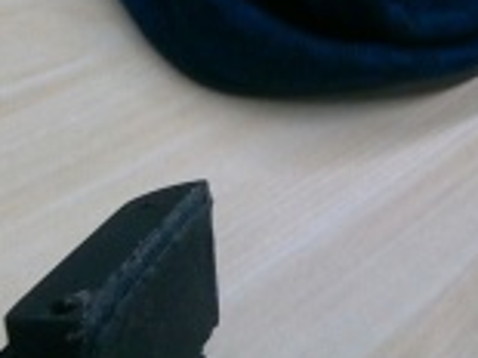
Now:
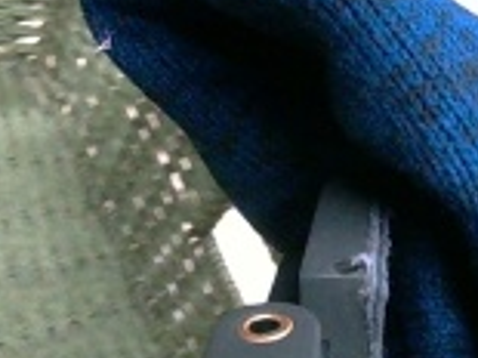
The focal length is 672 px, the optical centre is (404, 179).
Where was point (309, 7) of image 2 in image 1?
moved
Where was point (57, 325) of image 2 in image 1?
out of view
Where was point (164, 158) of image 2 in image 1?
out of view
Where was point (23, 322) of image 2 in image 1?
out of view
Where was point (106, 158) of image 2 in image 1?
out of view
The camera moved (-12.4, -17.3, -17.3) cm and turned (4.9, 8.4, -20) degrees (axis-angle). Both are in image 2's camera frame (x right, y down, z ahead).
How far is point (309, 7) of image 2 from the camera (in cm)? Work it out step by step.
Match in image 1: it moved, so can't triangulate
Depth by eye ≈ 8.8 cm
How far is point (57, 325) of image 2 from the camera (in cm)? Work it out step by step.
Match in image 1: out of view, so can't triangulate
Depth by eye ≈ 26.5 cm
